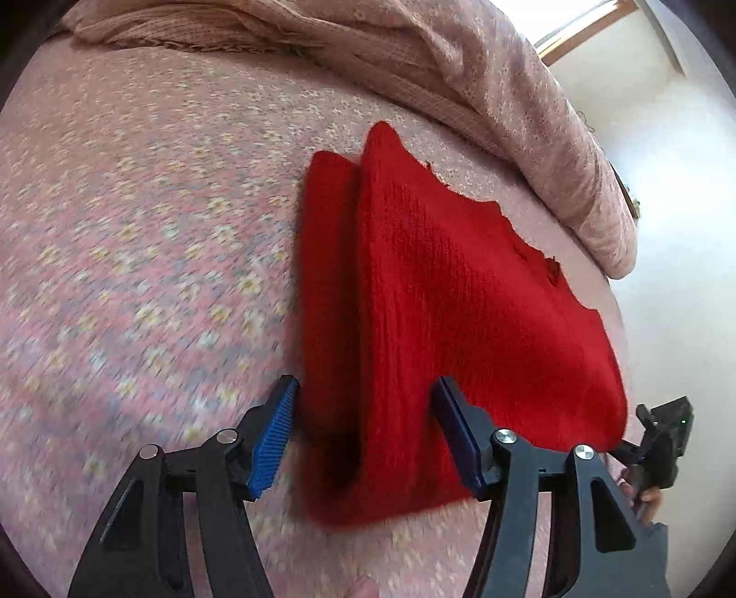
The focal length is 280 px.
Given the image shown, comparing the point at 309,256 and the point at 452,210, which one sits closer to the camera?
the point at 309,256

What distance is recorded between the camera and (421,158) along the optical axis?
0.228 meters

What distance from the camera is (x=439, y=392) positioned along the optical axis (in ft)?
0.348

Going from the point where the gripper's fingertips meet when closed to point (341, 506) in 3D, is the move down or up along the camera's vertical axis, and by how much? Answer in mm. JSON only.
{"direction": "down", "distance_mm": 47}

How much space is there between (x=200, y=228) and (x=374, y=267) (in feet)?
0.286

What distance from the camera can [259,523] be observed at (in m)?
0.082

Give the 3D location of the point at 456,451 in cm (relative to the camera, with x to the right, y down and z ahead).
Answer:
(3.0, 4.8, 8.4)

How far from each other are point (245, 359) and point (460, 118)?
33.6cm

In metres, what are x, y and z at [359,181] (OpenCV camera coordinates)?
(-0.005, -0.067, 0.138)

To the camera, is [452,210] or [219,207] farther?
[452,210]

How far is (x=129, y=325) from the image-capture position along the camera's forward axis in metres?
0.084

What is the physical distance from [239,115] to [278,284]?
0.424ft

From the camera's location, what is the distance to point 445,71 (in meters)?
0.198

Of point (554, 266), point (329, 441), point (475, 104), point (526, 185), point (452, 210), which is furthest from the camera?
point (526, 185)

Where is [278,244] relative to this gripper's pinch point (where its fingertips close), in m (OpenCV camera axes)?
(-0.045, -0.067, 0.004)

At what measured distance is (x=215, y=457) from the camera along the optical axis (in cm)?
6.3

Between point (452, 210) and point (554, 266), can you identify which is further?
point (554, 266)

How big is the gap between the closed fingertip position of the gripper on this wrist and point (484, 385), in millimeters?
60

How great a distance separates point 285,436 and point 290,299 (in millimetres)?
62

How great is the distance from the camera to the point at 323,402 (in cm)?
10.5

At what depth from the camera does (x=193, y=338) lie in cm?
9.9

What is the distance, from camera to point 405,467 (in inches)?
3.58

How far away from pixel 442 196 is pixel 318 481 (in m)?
0.177

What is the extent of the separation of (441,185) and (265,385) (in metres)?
0.173

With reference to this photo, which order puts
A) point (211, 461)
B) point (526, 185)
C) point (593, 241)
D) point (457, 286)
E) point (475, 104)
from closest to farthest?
point (211, 461), point (457, 286), point (475, 104), point (526, 185), point (593, 241)

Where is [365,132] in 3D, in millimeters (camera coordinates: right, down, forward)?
(-2, -146, 202)

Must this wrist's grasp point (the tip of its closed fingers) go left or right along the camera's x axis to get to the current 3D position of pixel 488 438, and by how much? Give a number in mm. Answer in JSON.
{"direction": "right", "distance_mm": 38}
